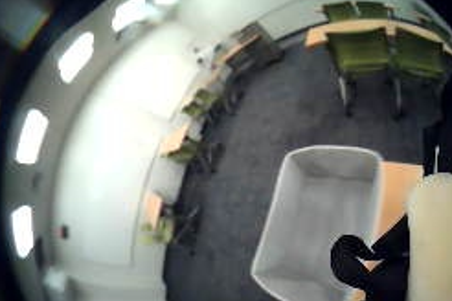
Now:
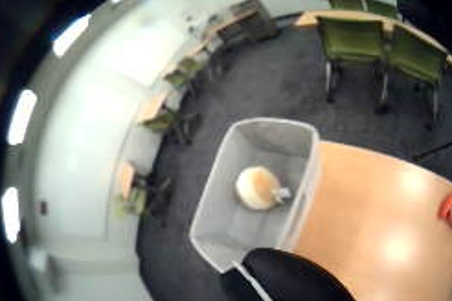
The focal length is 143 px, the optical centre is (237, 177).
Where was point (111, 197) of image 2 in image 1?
[137, 226]
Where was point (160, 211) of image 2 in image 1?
[189, 241]
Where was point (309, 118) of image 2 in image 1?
[333, 136]
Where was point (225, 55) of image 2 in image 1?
[237, 84]
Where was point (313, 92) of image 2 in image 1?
[331, 109]
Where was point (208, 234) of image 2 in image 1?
[269, 265]
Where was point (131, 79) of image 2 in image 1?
[151, 113]
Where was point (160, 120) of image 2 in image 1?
[184, 150]
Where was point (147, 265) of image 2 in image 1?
[175, 293]
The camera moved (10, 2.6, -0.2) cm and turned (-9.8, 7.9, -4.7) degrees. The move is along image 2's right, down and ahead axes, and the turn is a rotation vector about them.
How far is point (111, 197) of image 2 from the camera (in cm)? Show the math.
Match in image 1: (137, 226)
Lens distortion: too large to triangulate
Depth ≈ 204.6 cm
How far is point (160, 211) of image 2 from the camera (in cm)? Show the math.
Match in image 1: (189, 241)
Lens distortion: too large to triangulate
Depth ≈ 206.5 cm
